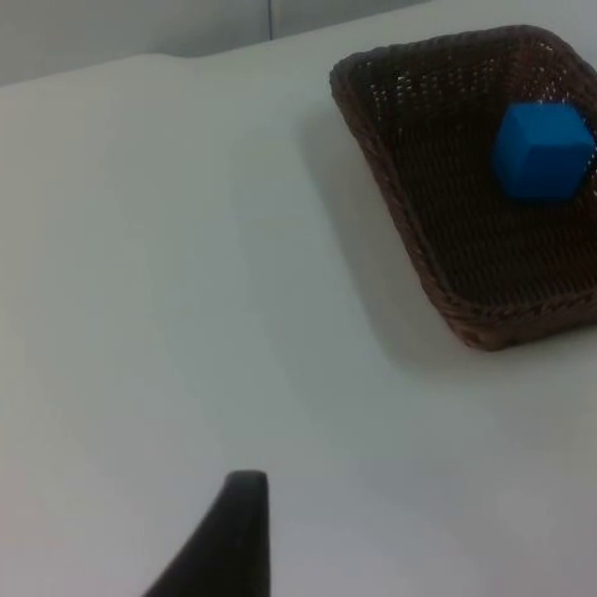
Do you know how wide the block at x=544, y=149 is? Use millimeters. 74 millimetres
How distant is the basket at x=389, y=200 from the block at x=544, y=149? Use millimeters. 122 millimetres
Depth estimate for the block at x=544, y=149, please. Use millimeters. 533 millimetres
